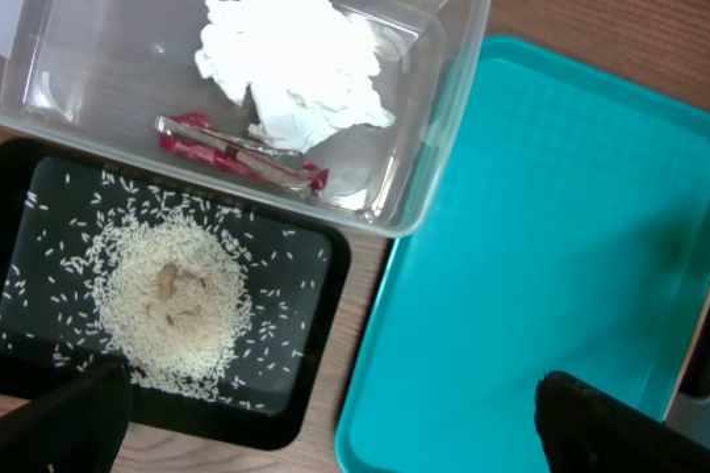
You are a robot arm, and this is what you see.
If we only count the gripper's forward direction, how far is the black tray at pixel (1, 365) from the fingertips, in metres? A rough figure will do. roughly 0.19 metres
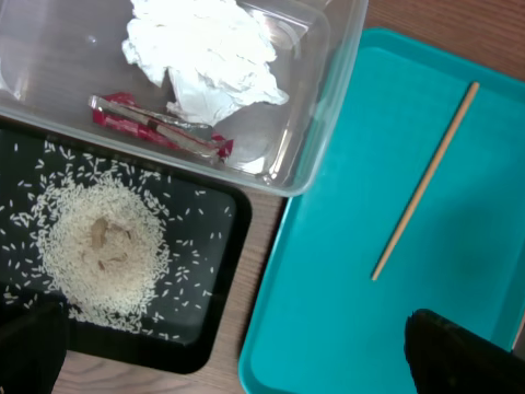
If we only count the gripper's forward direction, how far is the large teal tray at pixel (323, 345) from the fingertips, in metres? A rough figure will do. roughly 0.21 metres
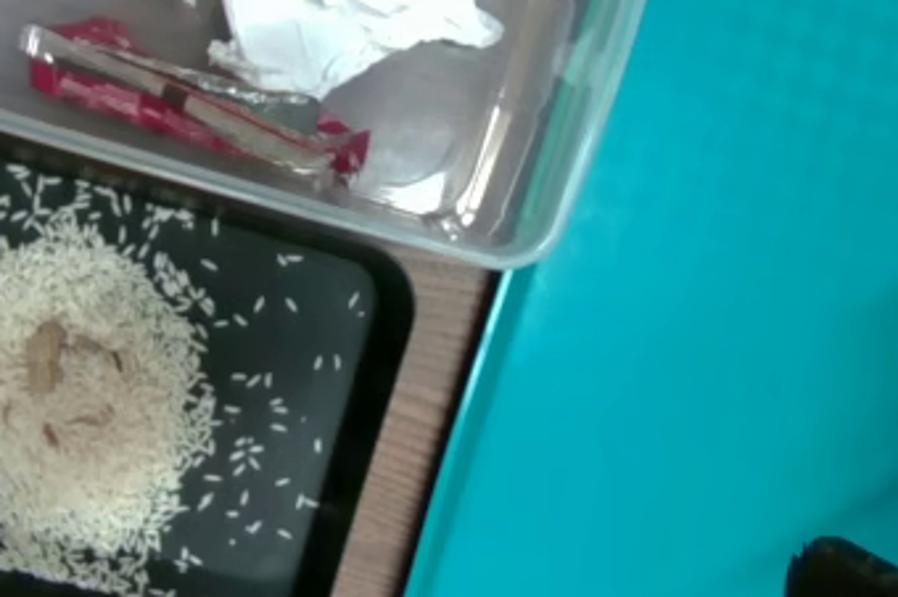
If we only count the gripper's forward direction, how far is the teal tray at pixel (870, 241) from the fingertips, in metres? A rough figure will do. roughly 0.29 metres
